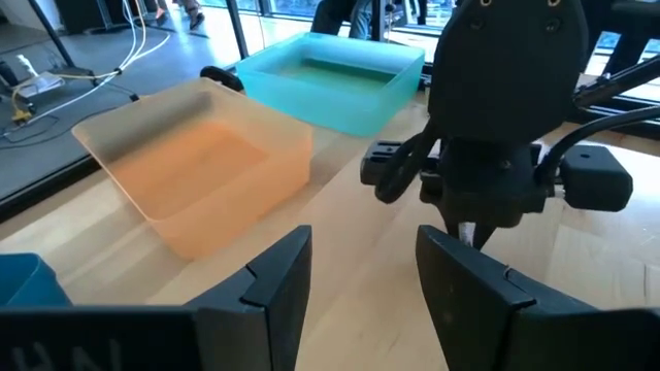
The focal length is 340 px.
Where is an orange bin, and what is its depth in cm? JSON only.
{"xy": [202, 154], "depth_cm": 46.7}
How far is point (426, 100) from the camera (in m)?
0.547
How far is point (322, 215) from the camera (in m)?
0.363
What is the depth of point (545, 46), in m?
0.136
